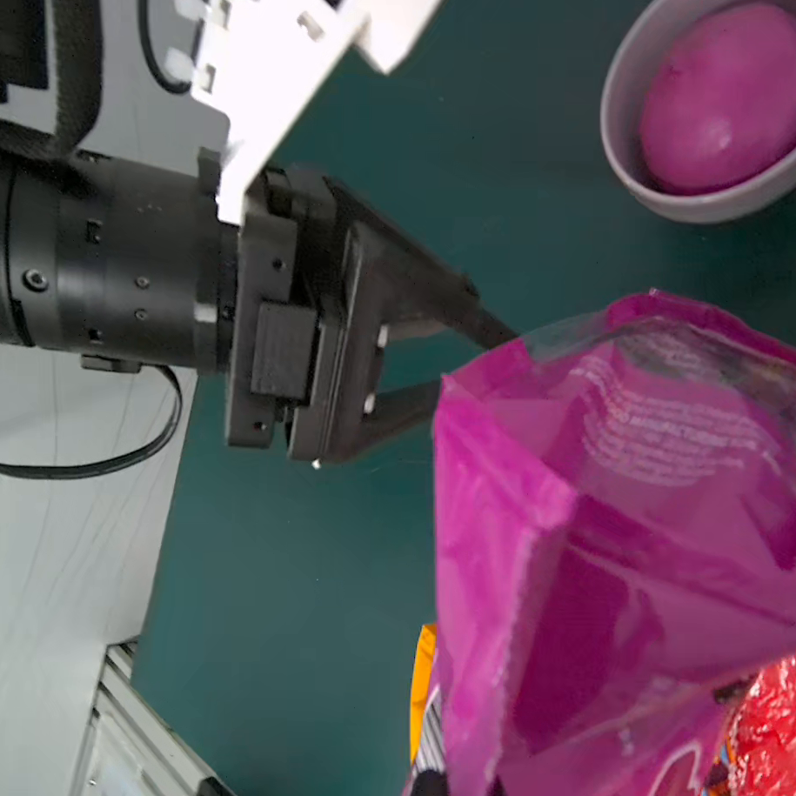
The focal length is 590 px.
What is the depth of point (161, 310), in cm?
16.2
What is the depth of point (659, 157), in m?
0.300
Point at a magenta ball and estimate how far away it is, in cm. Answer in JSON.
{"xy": [731, 109], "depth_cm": 27.7}
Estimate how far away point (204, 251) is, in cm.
16.2
